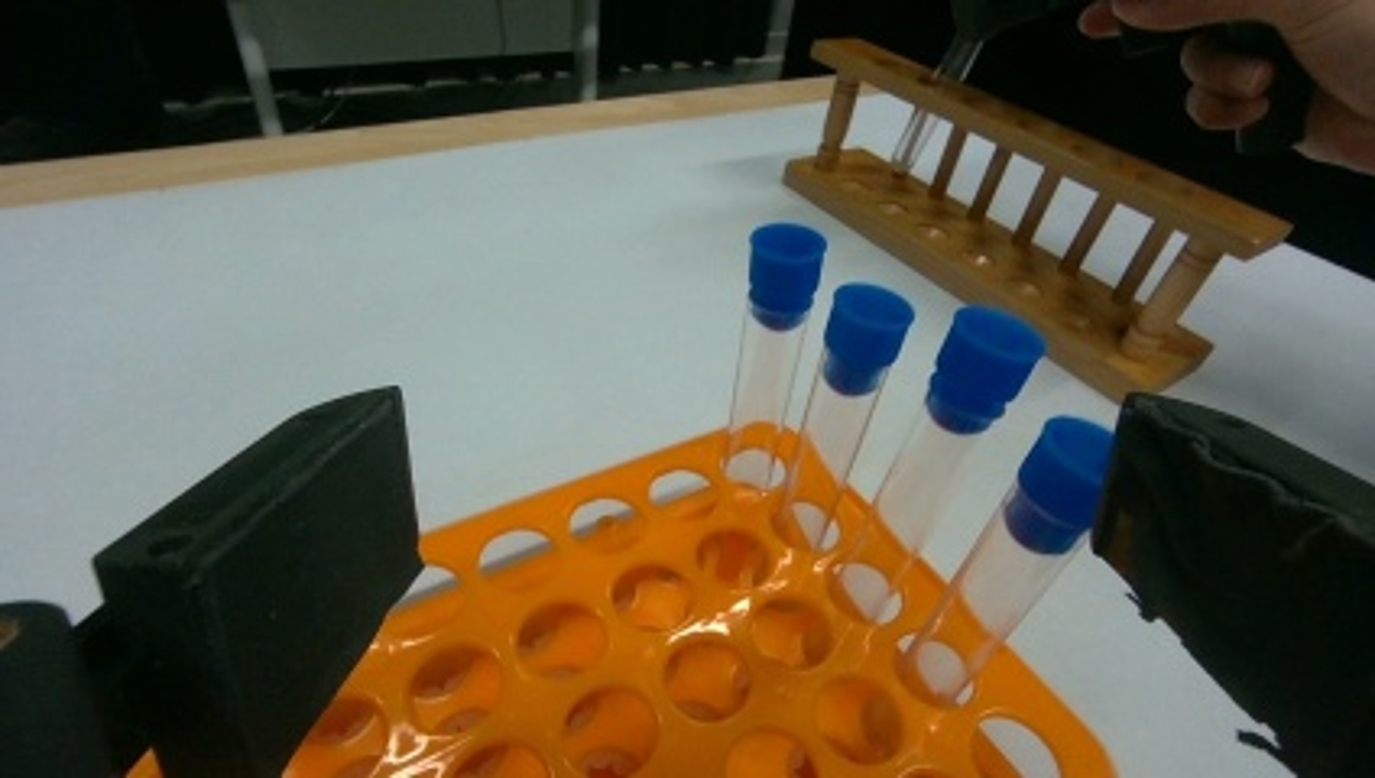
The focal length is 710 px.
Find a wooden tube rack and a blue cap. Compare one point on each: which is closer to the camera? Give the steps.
Wooden tube rack: at (1120, 338), depth: about 32.8 cm
Blue cap: at (990, 354), depth: about 11.9 cm
Depths: 11.9 < 32.8
Answer: blue cap
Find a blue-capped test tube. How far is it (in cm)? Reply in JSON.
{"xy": [786, 244], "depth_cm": 15.0}
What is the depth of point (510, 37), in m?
1.72
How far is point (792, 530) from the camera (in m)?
0.17
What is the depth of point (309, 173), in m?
0.39
